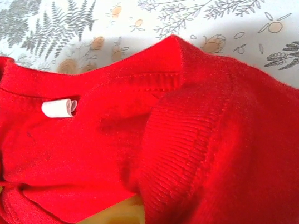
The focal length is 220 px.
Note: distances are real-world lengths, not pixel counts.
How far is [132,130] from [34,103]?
0.259 ft

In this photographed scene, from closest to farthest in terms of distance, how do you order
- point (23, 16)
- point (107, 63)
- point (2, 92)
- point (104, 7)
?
point (2, 92) < point (107, 63) < point (104, 7) < point (23, 16)

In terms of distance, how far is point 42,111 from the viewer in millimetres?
138

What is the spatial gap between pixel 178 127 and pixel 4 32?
1.482ft

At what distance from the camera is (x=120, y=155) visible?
9.8 cm

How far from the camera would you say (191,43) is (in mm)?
194

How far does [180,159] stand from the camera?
6.3 centimetres

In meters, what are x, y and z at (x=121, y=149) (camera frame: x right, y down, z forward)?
(-0.013, 0.017, 0.098)

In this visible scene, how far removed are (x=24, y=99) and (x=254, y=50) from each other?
0.166 meters

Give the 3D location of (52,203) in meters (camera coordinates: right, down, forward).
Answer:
(-0.055, 0.052, 0.122)

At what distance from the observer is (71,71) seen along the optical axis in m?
0.272

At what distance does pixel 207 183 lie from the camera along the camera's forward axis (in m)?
0.061

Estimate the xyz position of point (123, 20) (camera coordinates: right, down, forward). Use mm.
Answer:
(-28, -103, 247)

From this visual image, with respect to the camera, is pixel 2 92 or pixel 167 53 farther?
pixel 2 92

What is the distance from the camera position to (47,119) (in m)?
0.141

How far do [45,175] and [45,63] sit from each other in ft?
0.754

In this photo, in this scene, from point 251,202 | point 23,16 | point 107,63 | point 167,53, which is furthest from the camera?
point 23,16

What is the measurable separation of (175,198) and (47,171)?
0.085m

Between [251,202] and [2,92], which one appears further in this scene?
[2,92]

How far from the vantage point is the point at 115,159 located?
0.323 ft

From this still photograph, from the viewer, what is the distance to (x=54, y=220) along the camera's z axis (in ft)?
0.395

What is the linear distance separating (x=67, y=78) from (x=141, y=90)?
0.195ft

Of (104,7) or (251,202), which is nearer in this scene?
(251,202)
